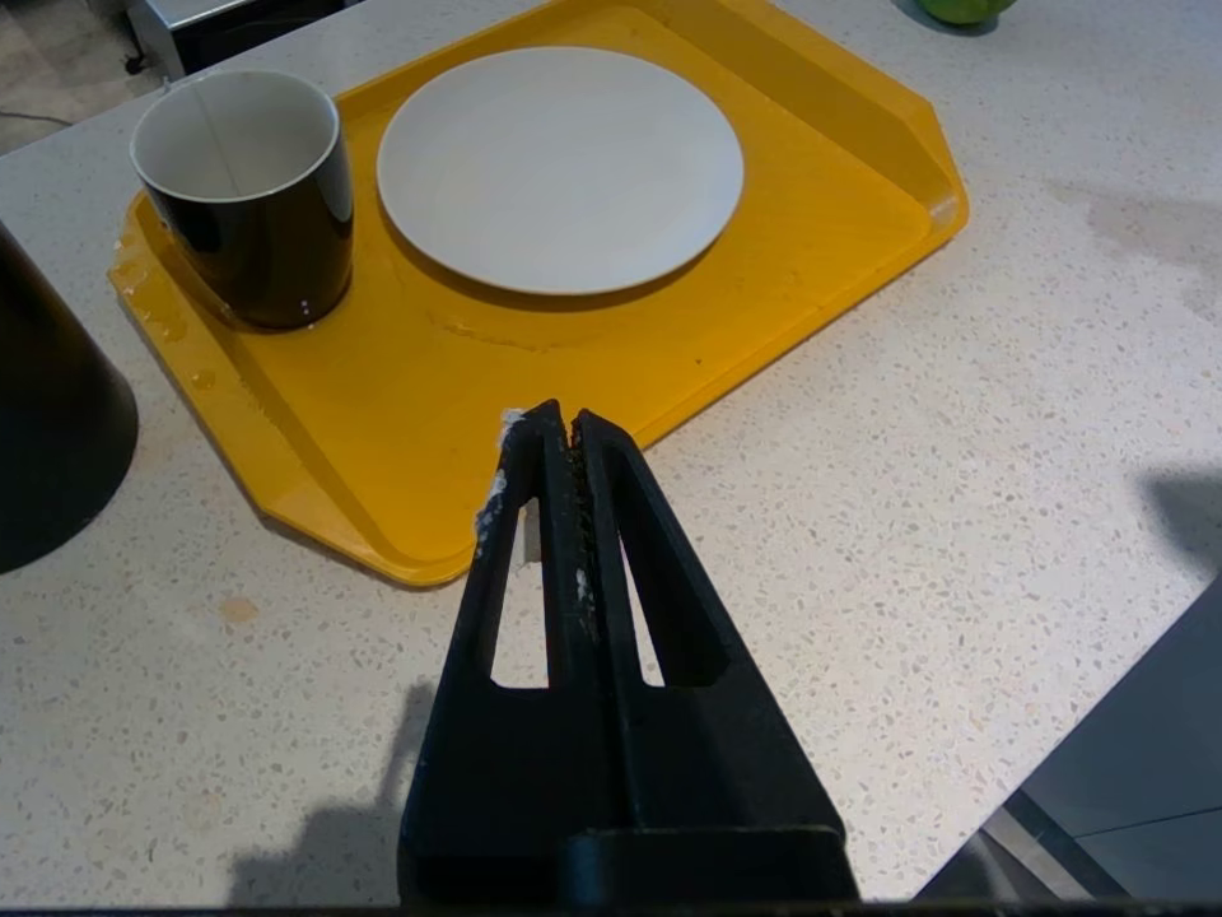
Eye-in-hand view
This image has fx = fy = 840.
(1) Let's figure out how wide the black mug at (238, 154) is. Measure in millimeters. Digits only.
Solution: 81
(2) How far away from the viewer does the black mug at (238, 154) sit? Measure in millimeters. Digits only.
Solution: 404
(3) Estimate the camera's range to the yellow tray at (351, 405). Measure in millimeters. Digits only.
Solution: 401
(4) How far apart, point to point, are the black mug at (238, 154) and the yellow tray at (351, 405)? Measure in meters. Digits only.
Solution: 0.134
